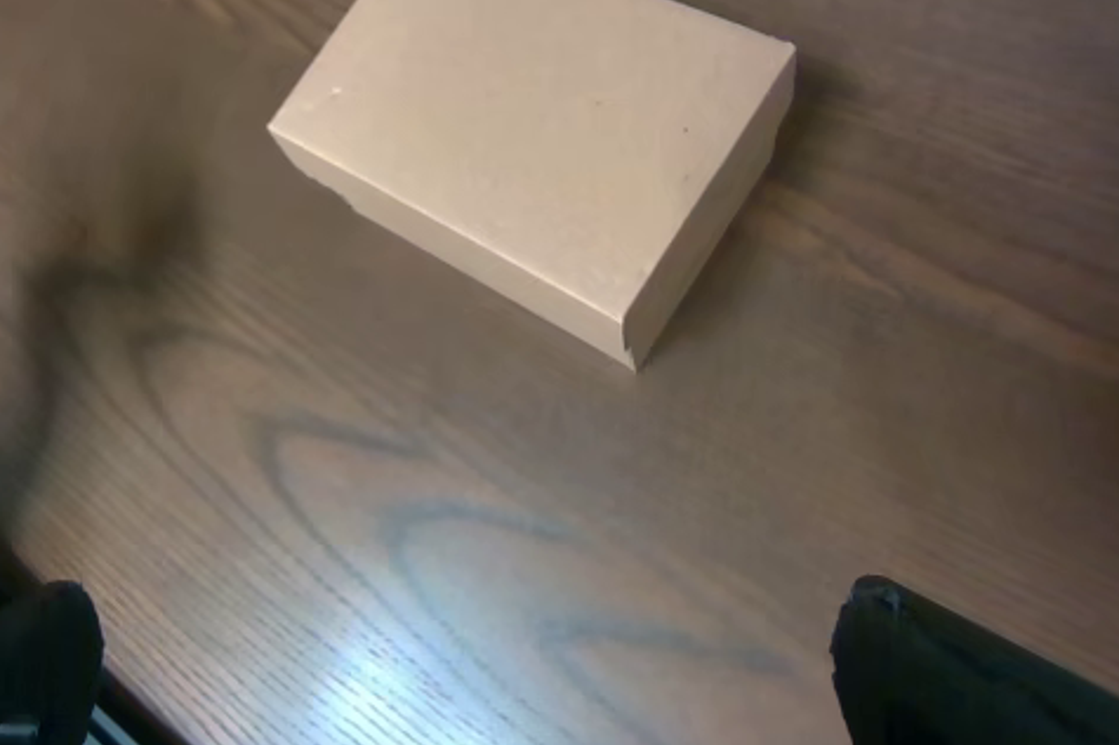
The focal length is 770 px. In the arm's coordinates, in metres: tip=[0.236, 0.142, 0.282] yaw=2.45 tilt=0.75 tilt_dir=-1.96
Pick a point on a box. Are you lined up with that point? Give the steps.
Box: at (524, 109)
Spot straight below the gripper: (625, 598)
Error right in the picture ≈ -0.024 m
Error up in the picture ≈ 0.203 m
Picture right, in the arm's axes = (cos(yaw), sin(yaw)) = (cos(2.45), sin(2.45)) = (-0.770, 0.638)
Picture up, in the arm's axes = (-sin(yaw), cos(yaw)) = (-0.638, -0.770)
Move = error right × picture right + error up × picture up = -0.024 × (-0.770, 0.638) + 0.203 × (-0.638, -0.770) = (-0.111, -0.172) m
Target = tip + move = (0.236, 0.142) + (-0.111, -0.172) = (0.125, -0.030) m
Length of the move = √((-0.111)² + (-0.172)²) = 0.205 m
Lined up (within 0.02 m)? 0.205 ≥ 0.02, so no
